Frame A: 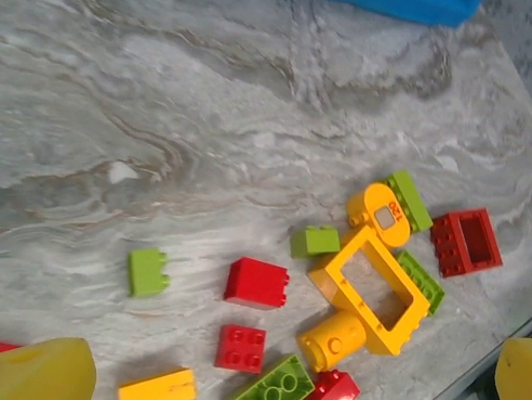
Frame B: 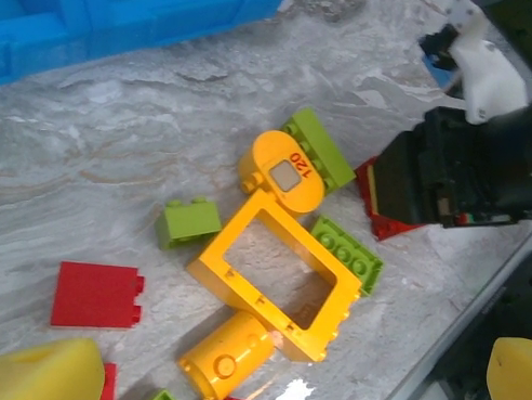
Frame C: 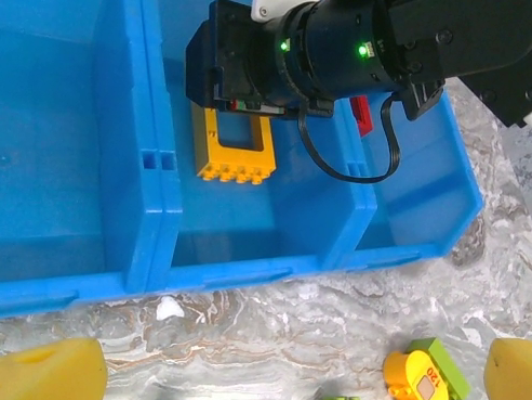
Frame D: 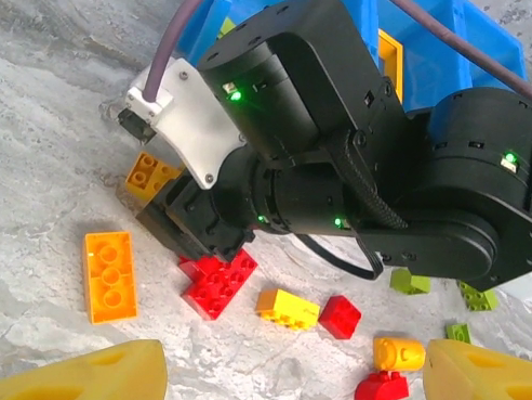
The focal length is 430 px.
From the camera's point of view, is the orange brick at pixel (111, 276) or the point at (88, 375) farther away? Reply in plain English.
The orange brick at pixel (111, 276), I'd say.
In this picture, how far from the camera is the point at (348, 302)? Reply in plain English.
It's roughly 42.3 centimetres from the lens.
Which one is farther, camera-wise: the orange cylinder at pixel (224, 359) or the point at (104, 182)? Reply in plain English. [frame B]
Looks like the point at (104, 182).
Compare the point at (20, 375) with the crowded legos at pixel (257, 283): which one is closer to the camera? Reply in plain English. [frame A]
Should be the point at (20, 375).
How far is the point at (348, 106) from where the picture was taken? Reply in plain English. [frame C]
It's about 34.1 centimetres away.
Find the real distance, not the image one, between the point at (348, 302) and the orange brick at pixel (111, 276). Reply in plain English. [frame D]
Best guess: 22.9 centimetres.
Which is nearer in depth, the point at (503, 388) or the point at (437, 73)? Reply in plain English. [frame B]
The point at (503, 388) sits closer.
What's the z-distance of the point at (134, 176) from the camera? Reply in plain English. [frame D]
It's roughly 34.3 centimetres from the lens.
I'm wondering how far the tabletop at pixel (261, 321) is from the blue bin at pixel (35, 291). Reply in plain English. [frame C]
I'd say 18.3 centimetres.
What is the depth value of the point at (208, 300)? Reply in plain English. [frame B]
Maybe 27.3 centimetres.
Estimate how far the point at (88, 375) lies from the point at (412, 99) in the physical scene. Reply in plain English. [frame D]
About 52.4 centimetres, straight-line.
